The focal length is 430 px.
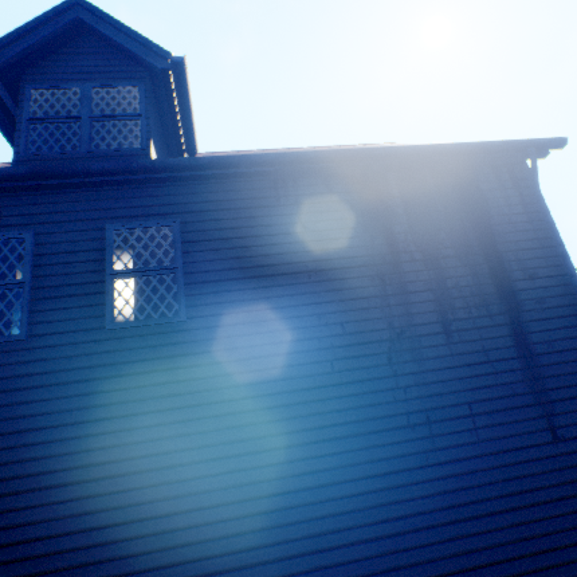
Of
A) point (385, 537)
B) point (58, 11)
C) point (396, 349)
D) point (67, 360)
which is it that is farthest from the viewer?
point (58, 11)

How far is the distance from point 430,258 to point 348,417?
9.11 ft

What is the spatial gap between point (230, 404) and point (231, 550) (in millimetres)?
1606

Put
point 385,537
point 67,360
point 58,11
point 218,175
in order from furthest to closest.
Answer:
point 58,11, point 218,175, point 67,360, point 385,537

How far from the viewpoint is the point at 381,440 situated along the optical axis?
18.4ft

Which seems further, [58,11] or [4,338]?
[58,11]

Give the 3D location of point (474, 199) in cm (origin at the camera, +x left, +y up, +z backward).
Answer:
(-314, 152, -717)

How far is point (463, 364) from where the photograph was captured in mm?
6088

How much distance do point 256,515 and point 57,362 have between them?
3124 mm

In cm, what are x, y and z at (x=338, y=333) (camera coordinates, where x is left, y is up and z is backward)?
(-71, -62, -607)

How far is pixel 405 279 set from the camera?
648 cm

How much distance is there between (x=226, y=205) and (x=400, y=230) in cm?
278

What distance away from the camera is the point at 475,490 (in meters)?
5.50

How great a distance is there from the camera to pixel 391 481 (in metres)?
5.44

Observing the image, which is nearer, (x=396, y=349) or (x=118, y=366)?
(x=118, y=366)

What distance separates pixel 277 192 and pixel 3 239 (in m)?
3.97

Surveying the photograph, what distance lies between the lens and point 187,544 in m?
4.98

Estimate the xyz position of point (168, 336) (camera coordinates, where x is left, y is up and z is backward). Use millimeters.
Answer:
(1607, -627, -5803)

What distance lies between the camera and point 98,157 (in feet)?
22.8

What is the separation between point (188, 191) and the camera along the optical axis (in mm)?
6646

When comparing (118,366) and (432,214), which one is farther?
(432,214)

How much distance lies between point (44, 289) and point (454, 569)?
6.25m

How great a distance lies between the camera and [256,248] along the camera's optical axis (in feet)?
21.0
